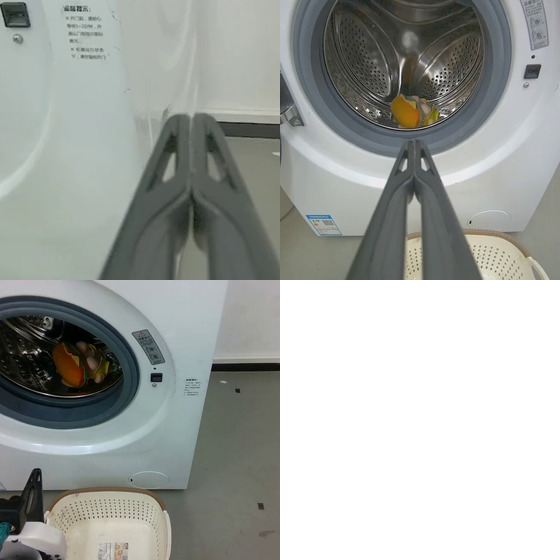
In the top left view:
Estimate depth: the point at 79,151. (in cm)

41.8 cm.

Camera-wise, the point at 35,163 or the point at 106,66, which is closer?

The point at 106,66.

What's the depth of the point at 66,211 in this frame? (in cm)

47.5 cm.

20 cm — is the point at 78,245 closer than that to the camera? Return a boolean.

False

